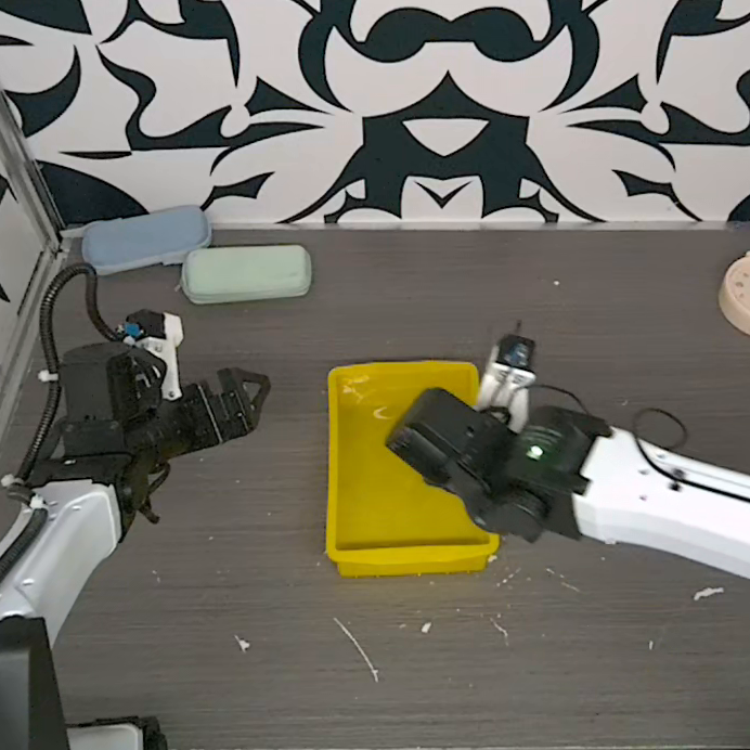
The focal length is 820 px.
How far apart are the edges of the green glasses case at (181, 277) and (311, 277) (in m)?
0.182
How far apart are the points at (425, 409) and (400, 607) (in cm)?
36.6
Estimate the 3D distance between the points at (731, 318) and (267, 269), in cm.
64.1
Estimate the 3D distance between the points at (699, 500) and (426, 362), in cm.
51.4
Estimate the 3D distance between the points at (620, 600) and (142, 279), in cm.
75.9
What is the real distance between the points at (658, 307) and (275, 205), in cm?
58.2
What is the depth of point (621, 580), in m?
0.903
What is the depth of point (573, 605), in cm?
88.4
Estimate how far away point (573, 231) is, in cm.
125.7
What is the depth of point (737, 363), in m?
1.114
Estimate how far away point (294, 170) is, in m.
1.202
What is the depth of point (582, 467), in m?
0.543
